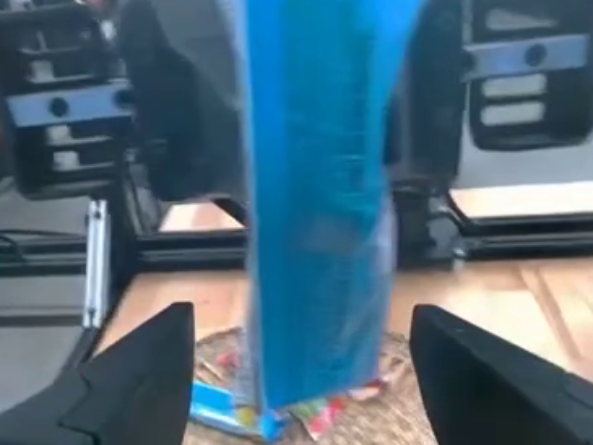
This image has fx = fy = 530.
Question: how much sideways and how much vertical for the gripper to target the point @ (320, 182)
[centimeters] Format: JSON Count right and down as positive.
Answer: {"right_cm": 0.1, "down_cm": -3.3}

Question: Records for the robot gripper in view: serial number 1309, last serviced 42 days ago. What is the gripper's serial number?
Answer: 1309

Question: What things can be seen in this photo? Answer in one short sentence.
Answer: A shiny wrapper-like item, two dark gripper fingers, a pile of small packets, a wooden surface, and black frames and bars.

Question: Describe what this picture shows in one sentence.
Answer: A blurry blue wrapper-like item hangs between two dark gripper fingers, above a round patch with colourful packets on a wooden surface, with black equipment behind.

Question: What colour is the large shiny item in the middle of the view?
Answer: Bright blue

